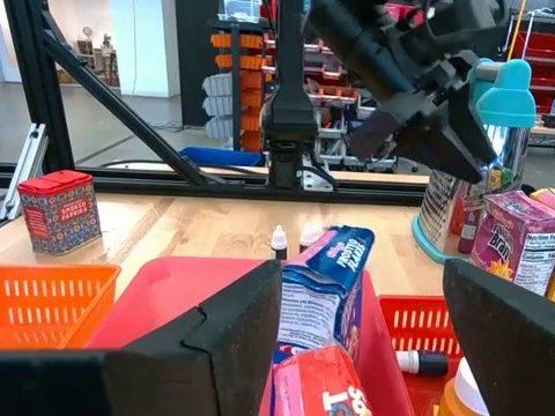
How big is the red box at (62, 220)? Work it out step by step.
True size ≈ 9.2 cm
Opposite edges: (52, 173), (69, 251)
Apparent size = √((69 − 52)² + (251 − 173)²) = 80 px
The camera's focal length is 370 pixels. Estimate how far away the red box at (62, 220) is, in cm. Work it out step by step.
Distance = focal length × true size ÷ apparent size = 370 × 9.2 ÷ 80 = 42.5 cm
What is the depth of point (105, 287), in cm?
29.0
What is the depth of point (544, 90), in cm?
353.5
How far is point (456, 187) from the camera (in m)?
0.46
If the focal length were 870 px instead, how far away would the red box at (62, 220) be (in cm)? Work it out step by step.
Distance = focal length × true size ÷ apparent size = 870 × 9.2 ÷ 80 = 100.0 cm
